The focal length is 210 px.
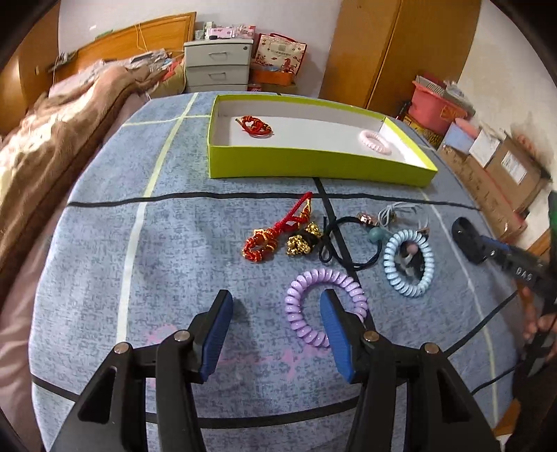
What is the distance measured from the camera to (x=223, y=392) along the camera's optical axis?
0.291ft

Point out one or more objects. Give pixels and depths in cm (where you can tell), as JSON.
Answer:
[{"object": "light blue coil tie", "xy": [408, 263]}, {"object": "purple coil hair tie", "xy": [295, 308]}, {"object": "green tray", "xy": [313, 163], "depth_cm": 18.3}, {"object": "pink coil tie", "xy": [375, 141]}, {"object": "red knotted cord", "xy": [268, 236]}, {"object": "wooden wardrobe", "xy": [393, 49]}]

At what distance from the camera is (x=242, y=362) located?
0.102 meters

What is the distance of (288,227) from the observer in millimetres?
153

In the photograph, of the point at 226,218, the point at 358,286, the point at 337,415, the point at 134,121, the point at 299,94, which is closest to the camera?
the point at 337,415

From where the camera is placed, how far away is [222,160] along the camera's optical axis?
0.542ft

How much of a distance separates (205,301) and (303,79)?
6.150 ft

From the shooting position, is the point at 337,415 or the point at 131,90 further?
the point at 131,90

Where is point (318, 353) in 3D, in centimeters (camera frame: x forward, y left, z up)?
(10.9, -2.5, -6.6)

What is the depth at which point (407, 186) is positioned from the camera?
0.739 ft

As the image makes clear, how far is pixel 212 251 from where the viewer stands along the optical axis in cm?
14.0

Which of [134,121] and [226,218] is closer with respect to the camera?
[226,218]

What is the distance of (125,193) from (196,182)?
0.069 m

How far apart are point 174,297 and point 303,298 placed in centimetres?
8.0

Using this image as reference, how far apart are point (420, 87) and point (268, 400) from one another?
48.77 inches

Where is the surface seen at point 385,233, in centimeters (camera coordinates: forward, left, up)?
(15.9, -9.0, 0.5)

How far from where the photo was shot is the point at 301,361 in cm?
10.6

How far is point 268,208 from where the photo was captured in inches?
6.61
